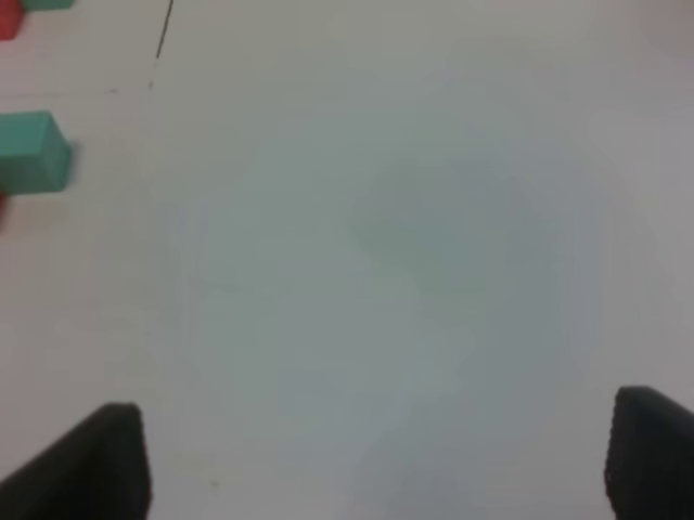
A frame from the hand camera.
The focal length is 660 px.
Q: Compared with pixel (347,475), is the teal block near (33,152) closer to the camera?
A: Nope
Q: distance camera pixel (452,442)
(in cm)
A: Around 36.0 cm
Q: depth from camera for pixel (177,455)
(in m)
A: Around 0.359 m
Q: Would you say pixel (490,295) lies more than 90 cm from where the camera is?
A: Nope
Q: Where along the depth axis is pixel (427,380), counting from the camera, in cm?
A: Around 38.1 cm
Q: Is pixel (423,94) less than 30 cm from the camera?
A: Nope
